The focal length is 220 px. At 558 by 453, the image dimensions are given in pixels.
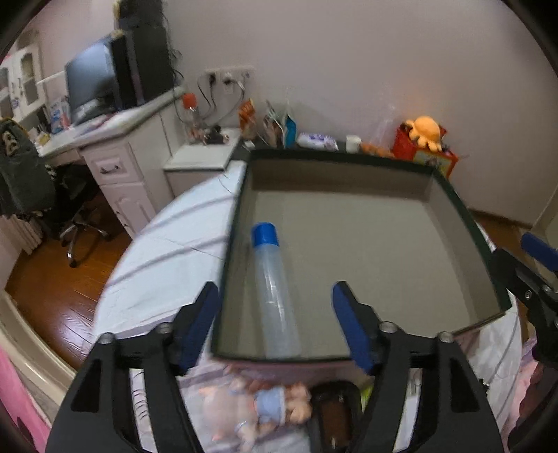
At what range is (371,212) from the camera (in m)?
0.257

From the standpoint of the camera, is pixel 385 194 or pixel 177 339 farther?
pixel 385 194

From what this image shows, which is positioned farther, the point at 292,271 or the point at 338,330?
the point at 292,271

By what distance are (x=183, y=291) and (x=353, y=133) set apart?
44.24 inches

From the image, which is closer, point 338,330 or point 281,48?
point 338,330

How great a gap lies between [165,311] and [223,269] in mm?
85

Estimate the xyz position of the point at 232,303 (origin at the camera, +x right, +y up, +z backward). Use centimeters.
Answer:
(-3.1, -5.6, -15.5)

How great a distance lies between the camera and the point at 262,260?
18.6 cm

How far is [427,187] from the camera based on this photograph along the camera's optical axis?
0.270 m

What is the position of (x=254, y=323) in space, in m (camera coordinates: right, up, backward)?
(-0.016, -0.079, -0.168)

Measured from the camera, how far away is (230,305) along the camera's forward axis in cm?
15.1

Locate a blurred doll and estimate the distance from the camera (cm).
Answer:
[257,406], 11.0 cm

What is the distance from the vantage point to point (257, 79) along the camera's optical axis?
868 millimetres

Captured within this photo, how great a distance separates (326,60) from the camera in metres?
0.754

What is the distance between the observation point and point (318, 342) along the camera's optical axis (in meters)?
0.158

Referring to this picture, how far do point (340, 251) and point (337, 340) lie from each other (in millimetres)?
94

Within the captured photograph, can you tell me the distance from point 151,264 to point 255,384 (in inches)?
6.34

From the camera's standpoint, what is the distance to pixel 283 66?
0.806 meters
